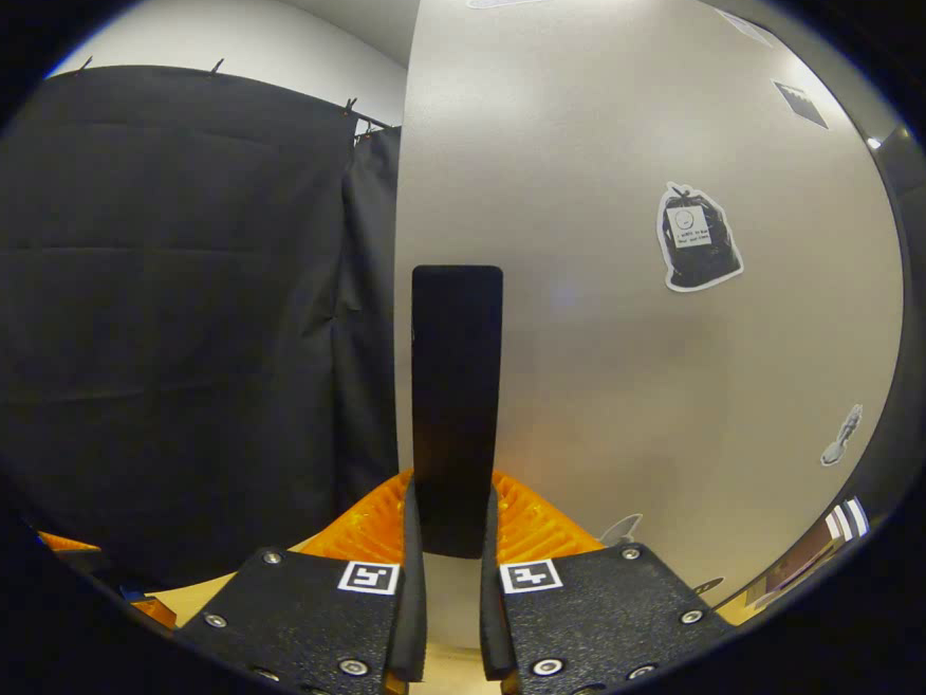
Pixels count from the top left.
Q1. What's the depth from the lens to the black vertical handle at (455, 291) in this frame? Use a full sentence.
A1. The black vertical handle at (455, 291) appears at a camera distance of 111 mm.

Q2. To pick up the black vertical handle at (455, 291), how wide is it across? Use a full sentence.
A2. From the image, the width of the black vertical handle at (455, 291) is estimated at 29 mm.

